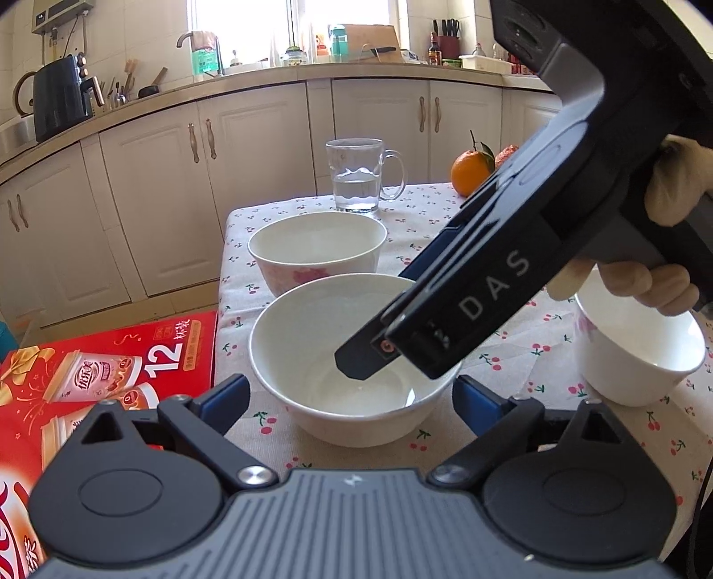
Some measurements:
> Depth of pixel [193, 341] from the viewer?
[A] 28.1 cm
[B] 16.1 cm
A
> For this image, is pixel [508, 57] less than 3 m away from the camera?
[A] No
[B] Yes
B
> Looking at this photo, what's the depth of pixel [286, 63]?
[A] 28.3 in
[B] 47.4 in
B
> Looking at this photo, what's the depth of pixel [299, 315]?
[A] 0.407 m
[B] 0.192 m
B
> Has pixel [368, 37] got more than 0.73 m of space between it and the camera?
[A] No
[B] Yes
B
